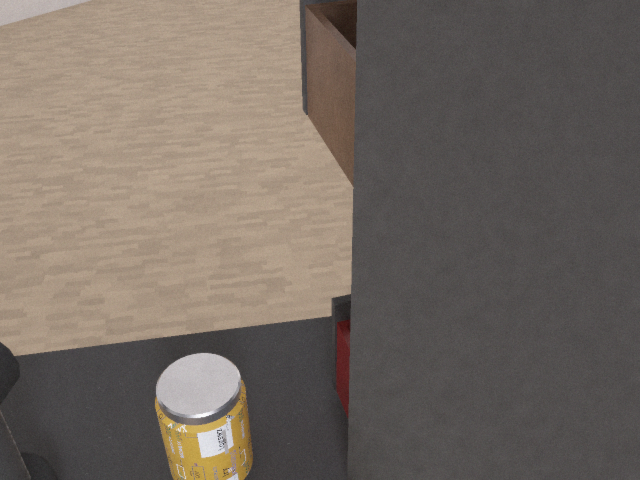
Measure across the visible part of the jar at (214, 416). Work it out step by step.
Physical span ≈ 8.5 cm
Opposite edges: (159, 423), (247, 413)
Apparent span = √((247 − 159)² + (423 − 413)²) = 89 px
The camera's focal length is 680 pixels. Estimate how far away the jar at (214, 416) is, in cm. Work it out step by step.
Depth = focal length × physical span ÷ apparent span = 680 × 8.5 ÷ 89 = 64.9 cm
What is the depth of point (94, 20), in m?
3.802
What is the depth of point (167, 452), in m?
0.689
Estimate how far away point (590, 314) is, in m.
0.243
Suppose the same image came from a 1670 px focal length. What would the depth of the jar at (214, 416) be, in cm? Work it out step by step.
Depth = focal length × physical span ÷ apparent span = 1670 × 8.5 ÷ 89 = 159.5 cm
